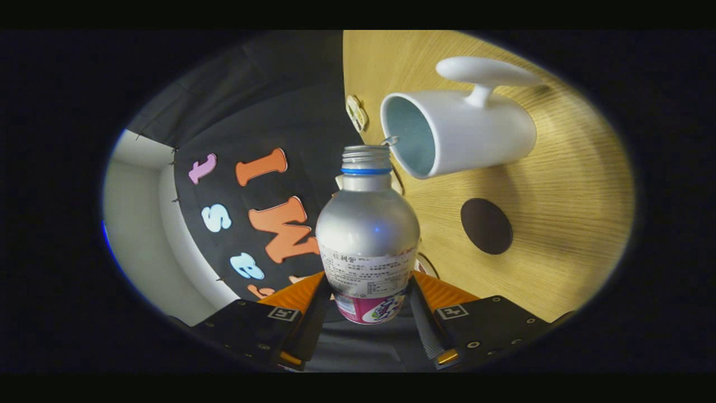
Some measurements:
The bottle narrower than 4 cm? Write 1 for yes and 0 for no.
0
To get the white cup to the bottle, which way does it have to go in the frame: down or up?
Down.
